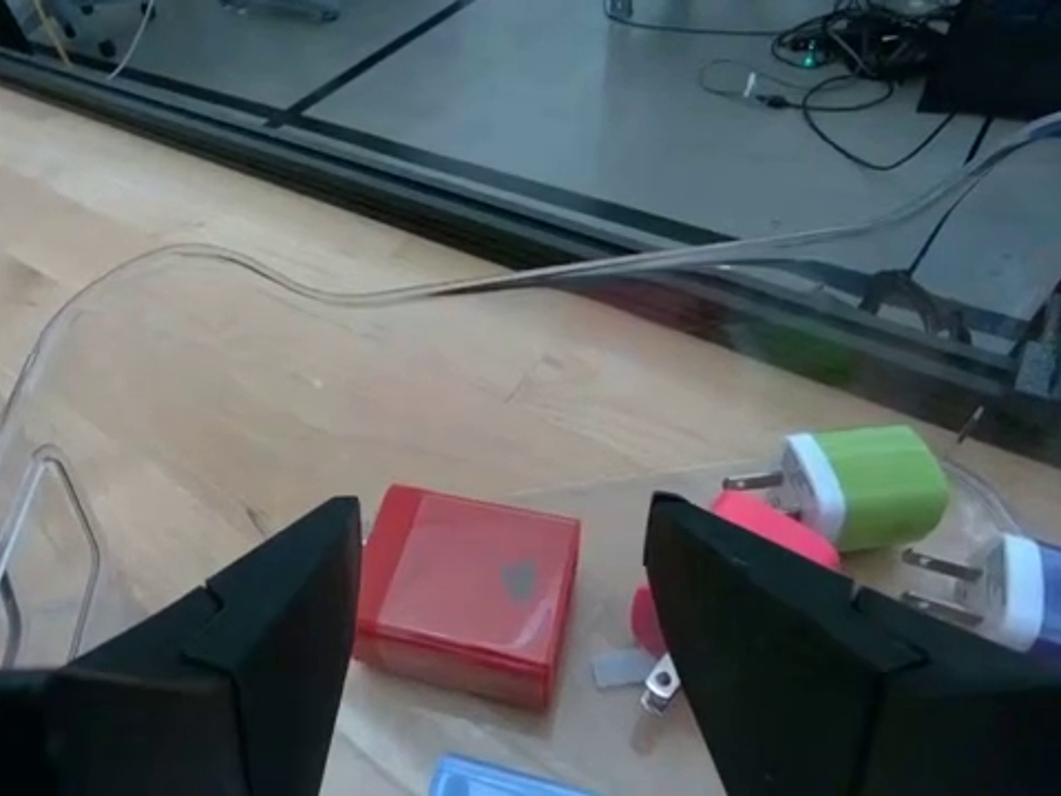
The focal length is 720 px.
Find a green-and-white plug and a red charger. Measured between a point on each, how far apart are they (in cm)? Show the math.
Green-and-white plug: at (858, 483), depth ≈ 17.9 cm
Red charger: at (469, 560), depth ≈ 18.7 cm
Difference across the image ≈ 10.0 cm
Depth difference = 18.7 - 17.9 = 0.8 cm
Straight-line distance = √(difference across the image² + depth difference²) = √(10.0² + 0.8²) = 10.0 cm
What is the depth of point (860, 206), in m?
1.608
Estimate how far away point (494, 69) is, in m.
2.269
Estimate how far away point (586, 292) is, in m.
0.289
